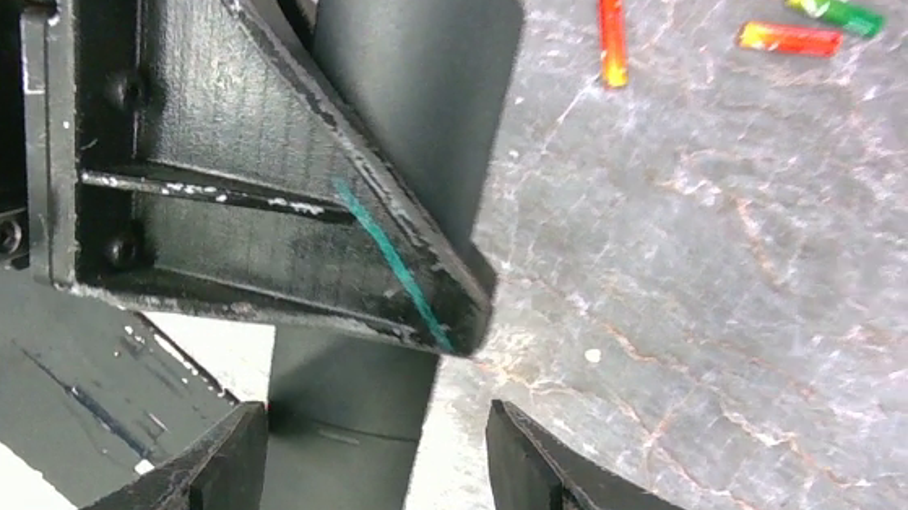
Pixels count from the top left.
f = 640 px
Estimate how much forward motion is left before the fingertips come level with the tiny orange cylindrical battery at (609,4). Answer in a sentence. To be level with the tiny orange cylindrical battery at (609,4), the gripper must still advance 23.0 cm.
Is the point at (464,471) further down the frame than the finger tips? Yes.
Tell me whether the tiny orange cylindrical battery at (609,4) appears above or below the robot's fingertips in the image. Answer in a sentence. The tiny orange cylindrical battery at (609,4) appears above the robot's fingertips in the image.
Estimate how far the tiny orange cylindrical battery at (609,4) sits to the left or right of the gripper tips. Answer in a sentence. The side offset from the fingertips to the tiny orange cylindrical battery at (609,4) works out to 11.2 cm to the right.
